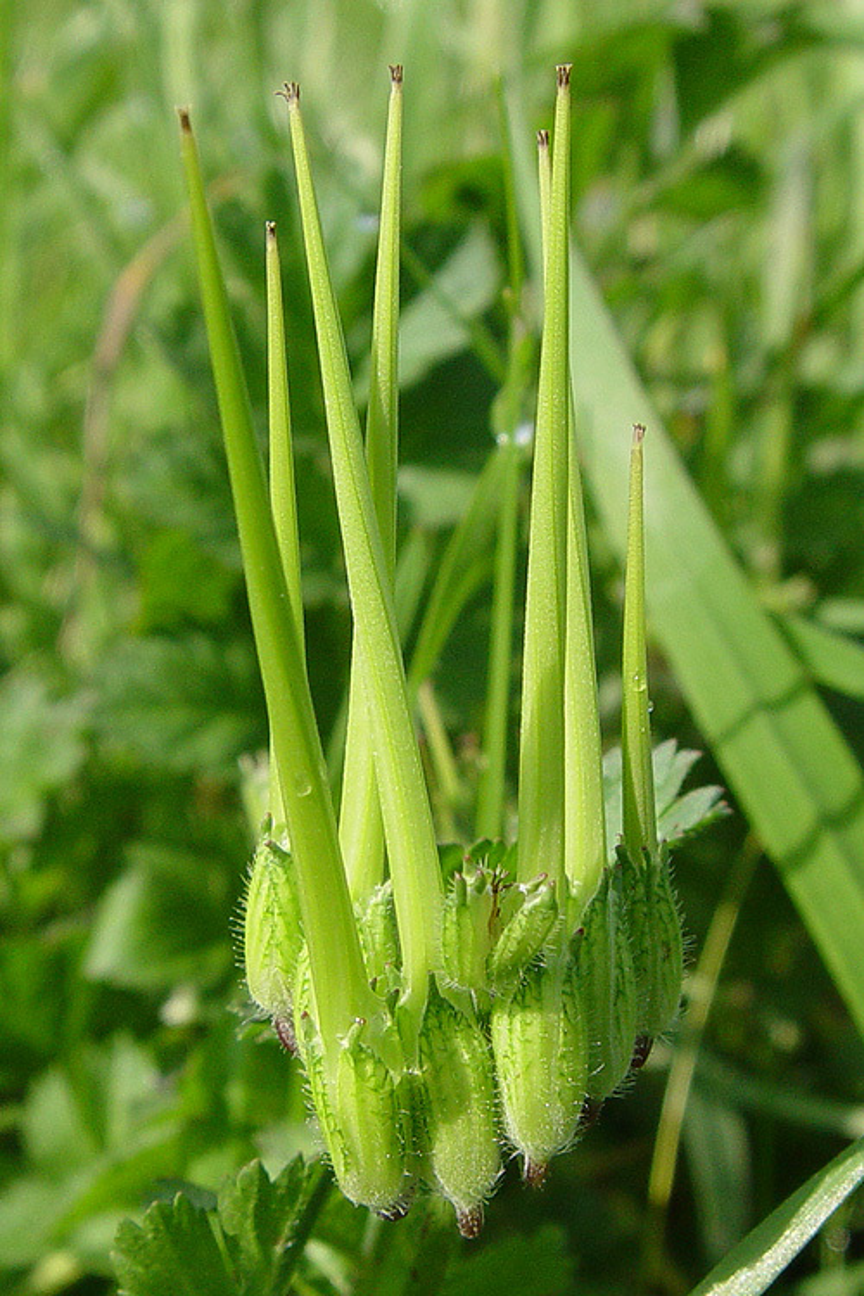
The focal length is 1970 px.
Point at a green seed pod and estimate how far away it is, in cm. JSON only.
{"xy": [356, 1111], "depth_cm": 7.0}
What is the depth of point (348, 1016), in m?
0.070
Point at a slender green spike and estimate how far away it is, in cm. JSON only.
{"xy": [375, 631], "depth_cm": 6.9}
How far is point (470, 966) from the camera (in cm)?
7.2
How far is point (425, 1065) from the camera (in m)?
0.072
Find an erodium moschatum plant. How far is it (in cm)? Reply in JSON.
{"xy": [372, 880], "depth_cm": 7.5}
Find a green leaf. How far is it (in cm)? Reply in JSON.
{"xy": [666, 795], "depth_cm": 9.0}
